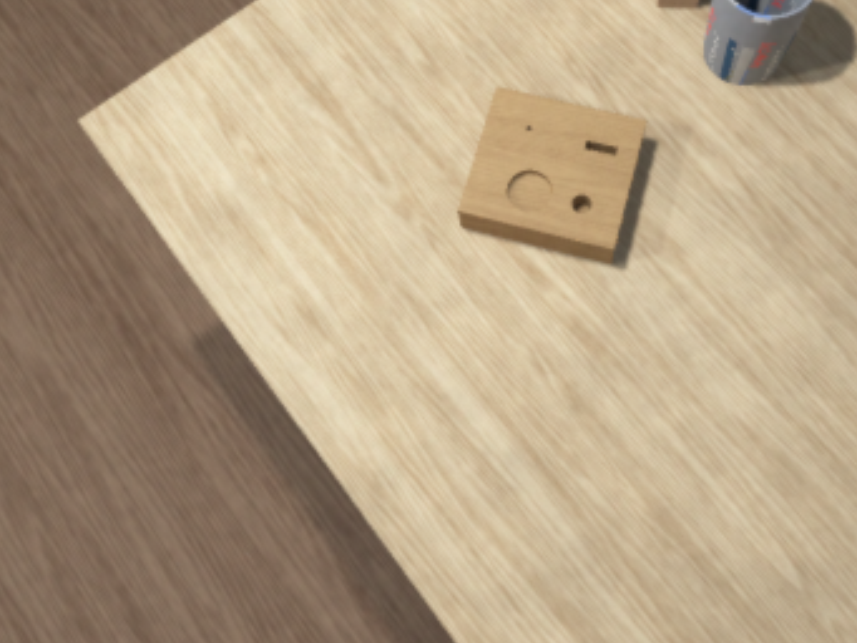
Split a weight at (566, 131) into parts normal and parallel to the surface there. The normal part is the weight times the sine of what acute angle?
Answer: around 90°
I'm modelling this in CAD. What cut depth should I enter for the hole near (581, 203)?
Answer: around 0.018 m
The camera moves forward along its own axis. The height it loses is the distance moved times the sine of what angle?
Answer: around 73°
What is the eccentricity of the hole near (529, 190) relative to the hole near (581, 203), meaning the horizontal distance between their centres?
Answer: around 0.039 m
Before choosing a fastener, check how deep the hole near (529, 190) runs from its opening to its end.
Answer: around 0.007 m
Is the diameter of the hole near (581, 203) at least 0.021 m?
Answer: no
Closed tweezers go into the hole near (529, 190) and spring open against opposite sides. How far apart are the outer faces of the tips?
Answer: around 0.033 m
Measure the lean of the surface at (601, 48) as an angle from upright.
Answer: around 90°
